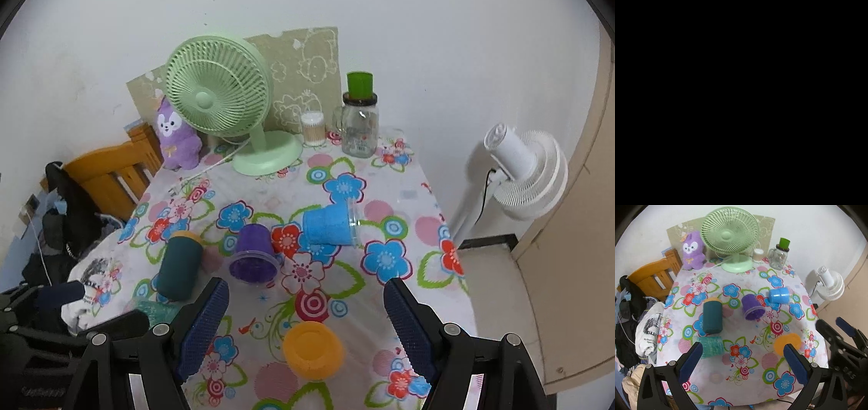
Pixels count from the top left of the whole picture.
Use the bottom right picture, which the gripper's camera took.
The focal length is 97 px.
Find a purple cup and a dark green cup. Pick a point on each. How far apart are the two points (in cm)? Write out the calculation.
Purple cup: pixel (752, 308), depth ≈ 27.9 cm
Dark green cup: pixel (712, 317), depth ≈ 28.3 cm
Difference across the image ≈ 12.3 cm
Depth difference = 28.3 − 27.9 = 0.4 cm
Total distance = √(difference across the image² + depth difference²) = √(12.3² + 0.4²) = 12.3 cm
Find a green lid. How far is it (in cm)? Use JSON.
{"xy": [784, 243], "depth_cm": 34.0}
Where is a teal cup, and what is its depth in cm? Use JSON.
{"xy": [711, 346], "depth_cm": 23.8}
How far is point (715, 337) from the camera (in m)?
0.256
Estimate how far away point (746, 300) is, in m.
0.313
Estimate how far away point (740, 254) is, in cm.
50.0
